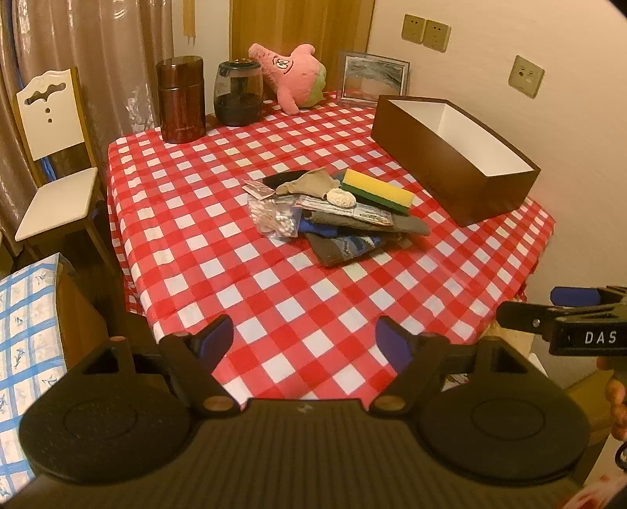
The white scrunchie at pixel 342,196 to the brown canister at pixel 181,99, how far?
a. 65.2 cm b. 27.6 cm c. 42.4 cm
c. 42.4 cm
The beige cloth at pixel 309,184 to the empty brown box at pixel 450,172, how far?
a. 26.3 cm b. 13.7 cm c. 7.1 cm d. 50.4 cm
a. 26.3 cm
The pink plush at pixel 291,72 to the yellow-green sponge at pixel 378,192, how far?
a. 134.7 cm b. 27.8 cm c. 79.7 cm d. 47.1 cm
d. 47.1 cm
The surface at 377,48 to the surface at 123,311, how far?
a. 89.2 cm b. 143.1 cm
b. 143.1 cm
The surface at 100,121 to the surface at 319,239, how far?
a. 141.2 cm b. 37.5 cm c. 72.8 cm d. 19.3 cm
a. 141.2 cm
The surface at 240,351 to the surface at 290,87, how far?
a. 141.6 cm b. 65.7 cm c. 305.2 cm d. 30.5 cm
b. 65.7 cm
